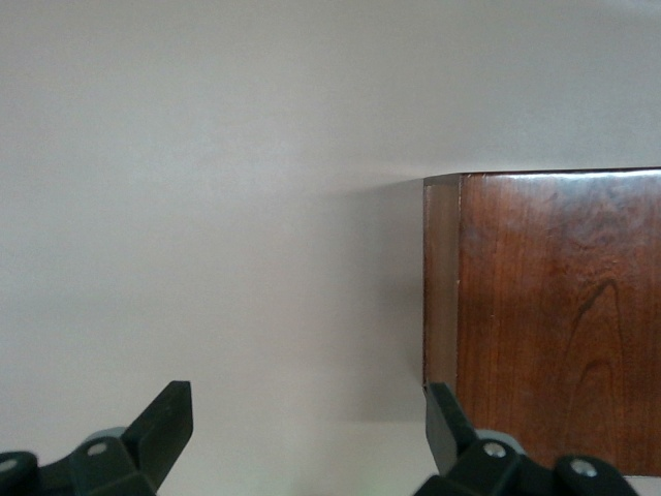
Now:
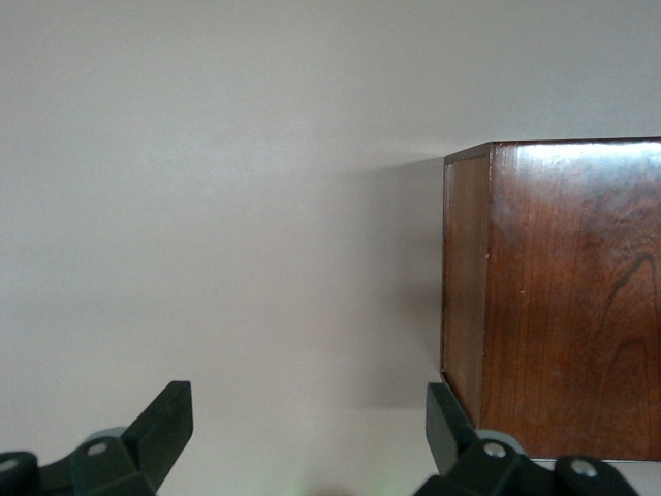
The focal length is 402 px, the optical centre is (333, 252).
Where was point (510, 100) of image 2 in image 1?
[487, 123]
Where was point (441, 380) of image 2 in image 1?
[424, 394]
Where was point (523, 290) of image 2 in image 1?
[493, 314]
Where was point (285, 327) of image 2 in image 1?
[271, 343]
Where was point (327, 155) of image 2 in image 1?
[310, 177]
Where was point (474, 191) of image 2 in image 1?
[447, 217]
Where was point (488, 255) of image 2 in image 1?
[459, 281]
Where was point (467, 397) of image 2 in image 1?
hidden
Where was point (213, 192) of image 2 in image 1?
[199, 213]
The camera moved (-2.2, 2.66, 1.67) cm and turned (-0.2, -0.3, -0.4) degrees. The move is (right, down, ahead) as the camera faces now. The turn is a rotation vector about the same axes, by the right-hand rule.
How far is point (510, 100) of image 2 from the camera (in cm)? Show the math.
Same point in image 1: (487, 123)
Lens distortion: small
Without the rotation = (487, 123) rotated by (0.2, 0.3, 0.4) degrees = (490, 122)
Parallax in y = 122 − 100 = 22 px
Pixels from centre = 122 − 252 = -130 px
Depth = (focal length × move down − pixels from centre × move ahead) / parallax = (402 × 2.66 − (-130) × 1.67) / 22 = (1069.32 − (-217.1)) / 22 = 1286.42 / 22 = 58.5 cm
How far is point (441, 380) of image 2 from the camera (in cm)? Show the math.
Same point in image 1: (424, 394)
Lens distortion: small
Without the rotation = (424, 394) rotated by (0.2, 0.3, 0.4) degrees = (425, 393)
Parallax in x = 425 − 441 = -16 px
Pixels from centre = 425 − 333 = 92 px
Depth = (focal length × move right − pixels from centre × move ahead) / parallax = (402 × (-2.2) − 92 × 1.67) / (-16) = (-884.4 − 153.64) / (-16) = -1038.04 / (-16) = 64.9 cm
